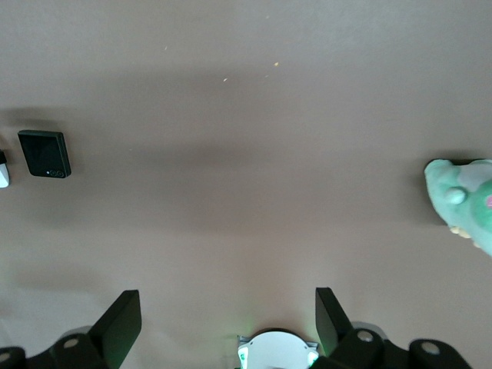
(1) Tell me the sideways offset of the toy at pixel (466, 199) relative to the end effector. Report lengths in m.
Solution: Right: 0.308 metres.
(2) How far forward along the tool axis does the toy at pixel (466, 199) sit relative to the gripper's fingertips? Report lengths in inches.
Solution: 9.2 inches.
